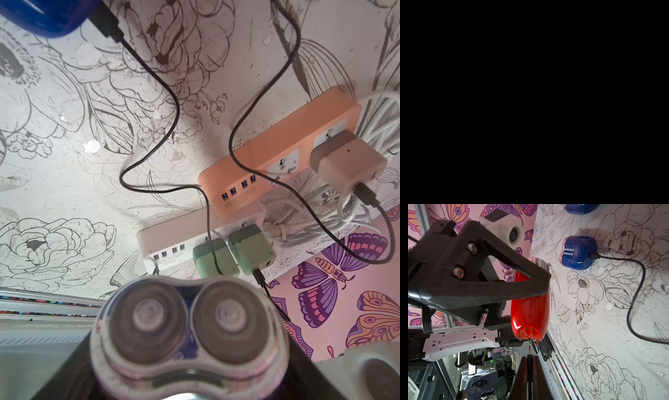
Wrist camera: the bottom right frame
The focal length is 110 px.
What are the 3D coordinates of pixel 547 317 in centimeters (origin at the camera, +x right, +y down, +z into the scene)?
(0.7, 1.1, 8.9)

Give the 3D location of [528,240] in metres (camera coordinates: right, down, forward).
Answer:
(-0.052, -0.285, 0.541)

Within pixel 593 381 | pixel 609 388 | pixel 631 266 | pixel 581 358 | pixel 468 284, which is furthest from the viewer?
pixel 581 358

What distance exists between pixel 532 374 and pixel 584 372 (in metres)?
0.203

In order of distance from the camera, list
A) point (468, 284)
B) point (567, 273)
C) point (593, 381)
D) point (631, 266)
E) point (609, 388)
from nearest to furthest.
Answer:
point (468, 284), point (631, 266), point (609, 388), point (593, 381), point (567, 273)

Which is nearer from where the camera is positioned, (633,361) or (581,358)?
(633,361)

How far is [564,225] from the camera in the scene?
276 millimetres

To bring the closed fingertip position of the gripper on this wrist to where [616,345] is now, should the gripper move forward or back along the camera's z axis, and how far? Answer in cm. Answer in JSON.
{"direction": "forward", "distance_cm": 8.4}

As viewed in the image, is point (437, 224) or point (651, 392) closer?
point (437, 224)

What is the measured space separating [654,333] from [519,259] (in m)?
0.173

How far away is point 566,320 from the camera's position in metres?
0.280

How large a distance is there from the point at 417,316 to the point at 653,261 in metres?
0.884

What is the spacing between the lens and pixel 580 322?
24.2 centimetres

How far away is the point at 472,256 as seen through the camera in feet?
0.255

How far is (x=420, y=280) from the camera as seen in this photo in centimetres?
6.1

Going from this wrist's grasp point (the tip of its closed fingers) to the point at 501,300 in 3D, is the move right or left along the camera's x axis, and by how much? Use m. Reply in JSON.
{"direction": "left", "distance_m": 0.019}

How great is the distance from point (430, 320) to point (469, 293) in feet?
0.301

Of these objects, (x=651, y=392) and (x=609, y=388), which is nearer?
(x=651, y=392)

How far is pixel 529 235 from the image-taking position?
0.532 metres

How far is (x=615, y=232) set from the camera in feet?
0.571

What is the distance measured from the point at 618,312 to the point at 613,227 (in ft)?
0.389

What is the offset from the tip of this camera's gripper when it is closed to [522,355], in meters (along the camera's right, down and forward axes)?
(-0.089, 0.236, 0.526)

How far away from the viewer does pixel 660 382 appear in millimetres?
140

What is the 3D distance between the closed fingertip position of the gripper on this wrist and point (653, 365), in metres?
0.152

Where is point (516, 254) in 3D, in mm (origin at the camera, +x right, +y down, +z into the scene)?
(-18, -35, 84)

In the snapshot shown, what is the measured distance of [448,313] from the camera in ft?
0.285
